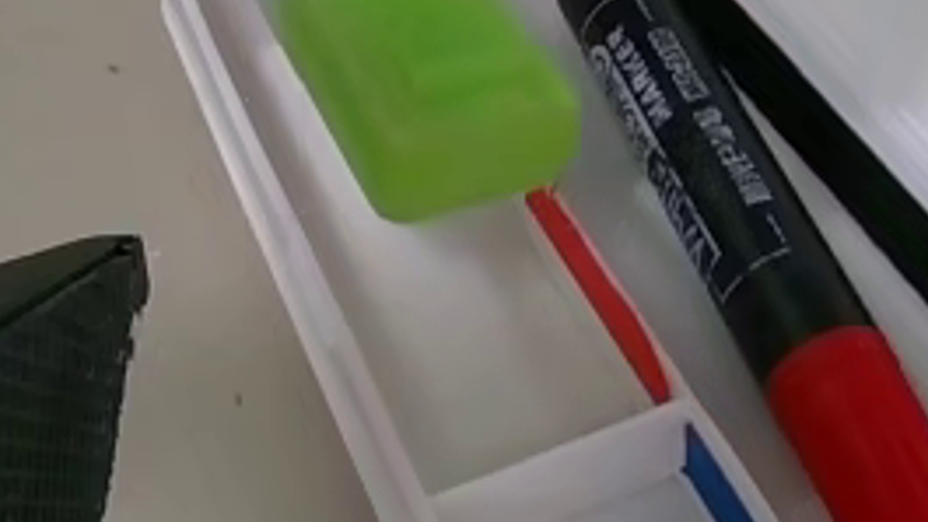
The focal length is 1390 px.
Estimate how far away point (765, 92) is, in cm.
22.7
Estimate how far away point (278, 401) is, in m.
0.200
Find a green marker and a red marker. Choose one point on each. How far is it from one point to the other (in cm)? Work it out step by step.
Green marker: at (449, 113), depth ~ 17.4 cm
Red marker: at (849, 411), depth ~ 17.8 cm
Difference across the image ~ 6.4 cm
Depth difference = 17.8 - 17.4 = 0.4 cm
Distance = sqrt(difference across the image**2 + depth difference**2) = sqrt(6.4**2 + 0.4**2) = 6.4 cm
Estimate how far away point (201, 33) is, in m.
0.230
